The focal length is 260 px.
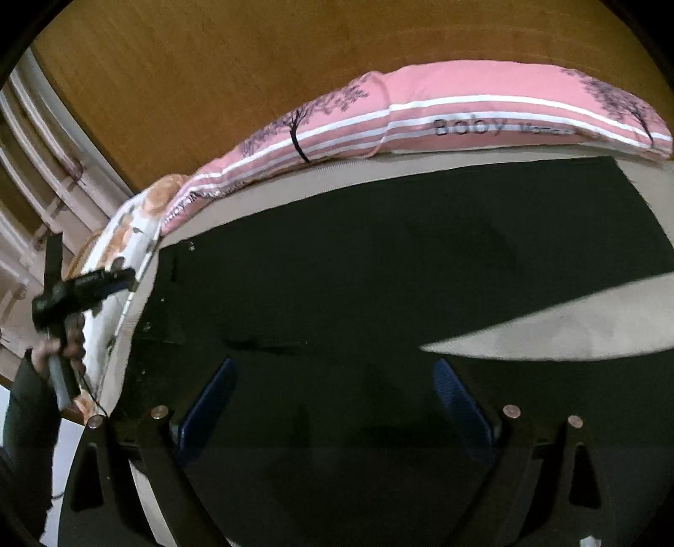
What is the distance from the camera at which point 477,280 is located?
0.629ft

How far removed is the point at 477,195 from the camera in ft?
0.763

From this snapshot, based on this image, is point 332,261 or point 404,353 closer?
point 404,353

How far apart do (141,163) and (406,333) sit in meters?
0.944

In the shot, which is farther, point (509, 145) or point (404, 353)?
point (509, 145)

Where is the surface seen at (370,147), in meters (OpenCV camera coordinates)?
(0.047, -0.184, 0.310)

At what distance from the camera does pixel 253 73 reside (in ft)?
1.235

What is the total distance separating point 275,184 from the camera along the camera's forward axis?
39.0cm

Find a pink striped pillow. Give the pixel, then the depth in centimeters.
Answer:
(464,114), 23.3 centimeters

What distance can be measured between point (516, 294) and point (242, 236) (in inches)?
12.93

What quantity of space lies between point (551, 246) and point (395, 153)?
23.1 centimetres

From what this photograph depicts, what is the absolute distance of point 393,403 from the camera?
6.66 inches

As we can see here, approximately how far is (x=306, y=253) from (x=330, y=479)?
0.217 m

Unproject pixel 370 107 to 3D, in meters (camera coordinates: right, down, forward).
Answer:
(0.045, -0.223, 0.270)

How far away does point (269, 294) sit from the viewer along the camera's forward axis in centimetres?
26.1

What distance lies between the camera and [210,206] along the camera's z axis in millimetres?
459

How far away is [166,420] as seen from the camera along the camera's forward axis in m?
0.066

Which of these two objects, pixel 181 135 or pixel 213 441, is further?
pixel 181 135
